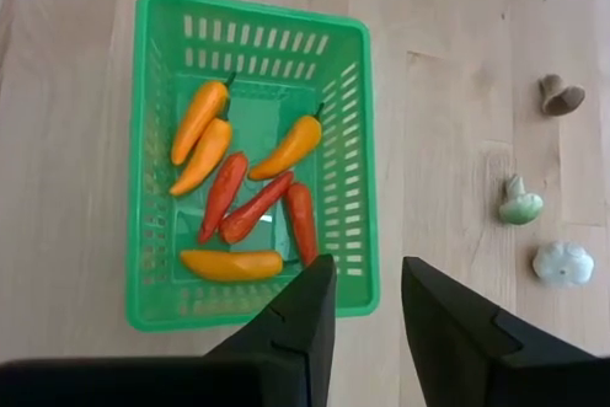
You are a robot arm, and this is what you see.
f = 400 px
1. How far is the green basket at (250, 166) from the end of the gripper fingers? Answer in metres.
0.147 m
